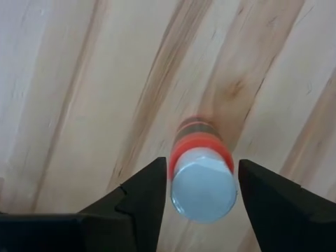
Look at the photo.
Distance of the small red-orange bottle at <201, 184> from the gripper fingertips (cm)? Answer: It's 2.1 cm.
